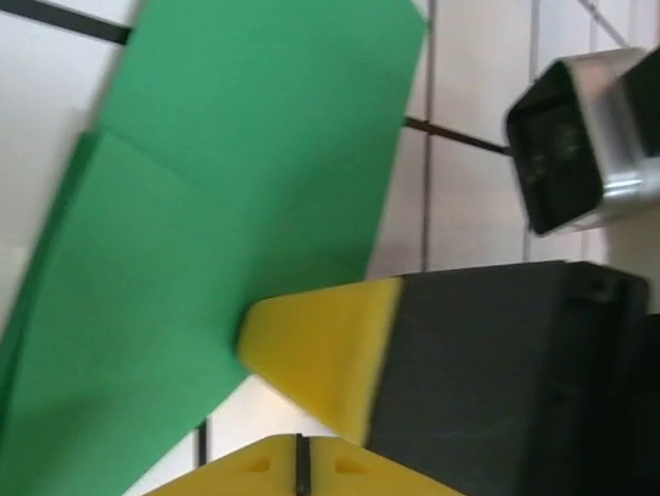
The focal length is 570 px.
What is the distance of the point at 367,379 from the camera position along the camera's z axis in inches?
4.37

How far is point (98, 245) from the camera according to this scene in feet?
0.34

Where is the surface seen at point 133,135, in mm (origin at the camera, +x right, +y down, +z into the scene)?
(-39, -22, 111)

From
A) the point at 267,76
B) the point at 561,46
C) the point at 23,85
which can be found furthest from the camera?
the point at 561,46

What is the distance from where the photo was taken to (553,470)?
11.4 cm

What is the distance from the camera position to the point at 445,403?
110 mm

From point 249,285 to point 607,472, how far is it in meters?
0.09

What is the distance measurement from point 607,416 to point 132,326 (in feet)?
0.32

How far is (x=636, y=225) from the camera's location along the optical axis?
0.496 feet

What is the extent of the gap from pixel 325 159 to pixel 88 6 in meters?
0.07

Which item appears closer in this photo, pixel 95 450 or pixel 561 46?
pixel 95 450

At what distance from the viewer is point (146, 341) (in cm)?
11.4

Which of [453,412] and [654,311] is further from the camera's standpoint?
[654,311]

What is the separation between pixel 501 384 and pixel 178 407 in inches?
2.67

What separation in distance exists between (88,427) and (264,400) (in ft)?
0.16

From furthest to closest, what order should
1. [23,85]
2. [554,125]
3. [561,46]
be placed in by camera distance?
[561,46] → [554,125] → [23,85]

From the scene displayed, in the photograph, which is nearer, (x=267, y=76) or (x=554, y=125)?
(x=267, y=76)

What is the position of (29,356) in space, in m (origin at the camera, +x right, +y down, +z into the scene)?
(-0.053, 0.019, 0.096)

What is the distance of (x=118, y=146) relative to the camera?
10.8 cm

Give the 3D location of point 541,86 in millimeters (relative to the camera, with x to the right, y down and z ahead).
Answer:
(59, -45, 163)

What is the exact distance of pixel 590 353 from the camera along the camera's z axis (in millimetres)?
123

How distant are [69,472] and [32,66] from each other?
0.243 ft

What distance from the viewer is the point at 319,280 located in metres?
0.16
